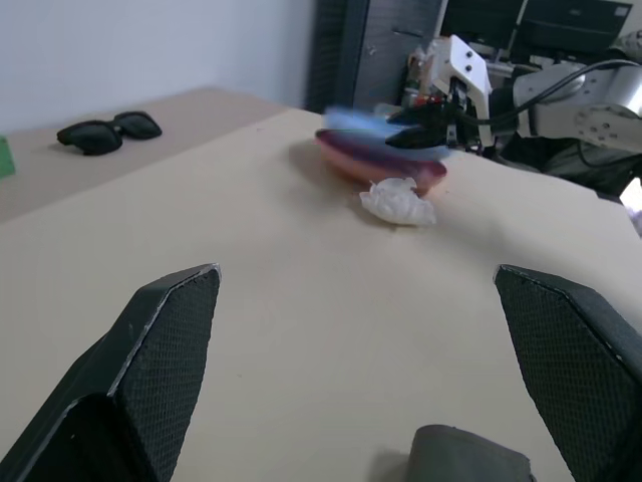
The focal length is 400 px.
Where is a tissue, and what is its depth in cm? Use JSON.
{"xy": [391, 200], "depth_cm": 42.2}
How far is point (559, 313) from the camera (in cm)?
7.5
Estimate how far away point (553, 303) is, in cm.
7.7
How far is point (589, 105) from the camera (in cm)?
34.9
